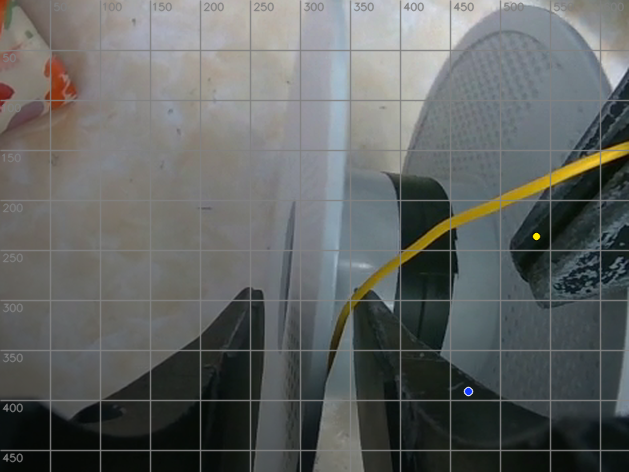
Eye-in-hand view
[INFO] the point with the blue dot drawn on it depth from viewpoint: 84 mm
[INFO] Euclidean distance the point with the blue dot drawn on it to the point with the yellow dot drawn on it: 38 mm
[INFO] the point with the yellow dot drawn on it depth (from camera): 108 mm
